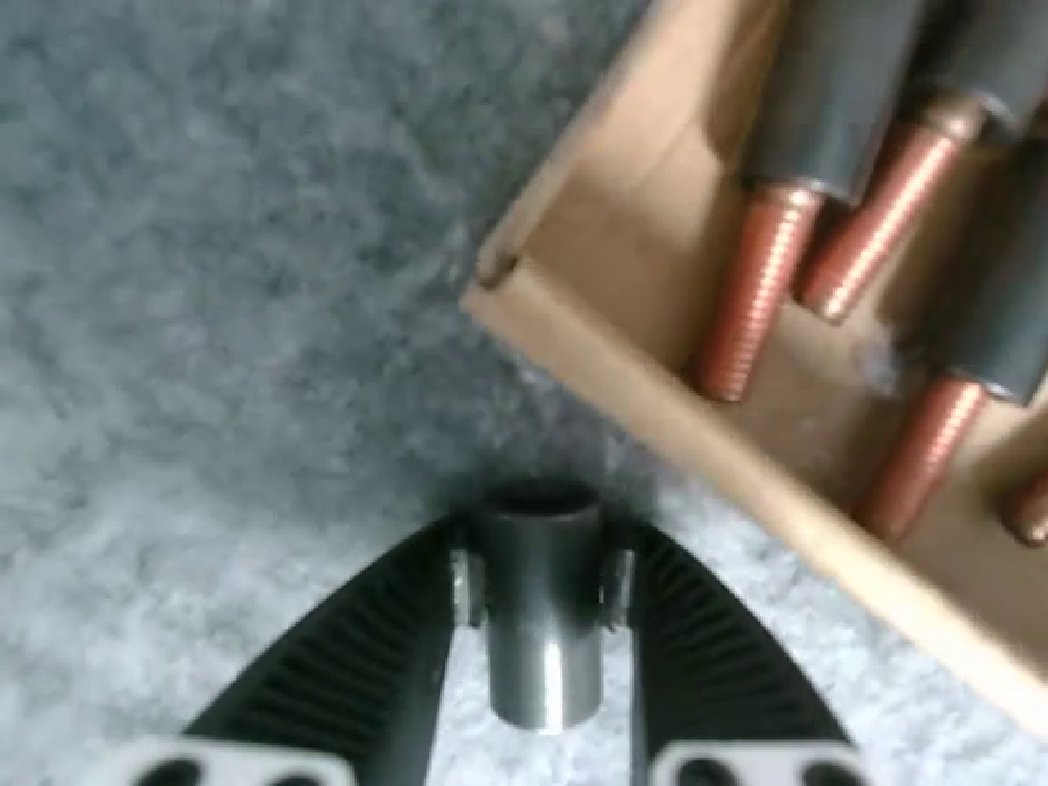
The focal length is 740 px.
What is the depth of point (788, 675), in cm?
8.6
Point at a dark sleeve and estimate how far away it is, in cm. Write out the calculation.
Pixel: (541, 631)
Edges: (536, 482), (549, 732)
Size in pixels = √((549 − 536)² + (732 − 482)²) = 250 px
Physical size ≈ 3.4 cm
Distance from the camera = focal length × physical size ÷ size in pixels = 740 × 3.4 ÷ 250 = 10.1 cm
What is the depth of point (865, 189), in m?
0.09
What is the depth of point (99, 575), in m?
0.11
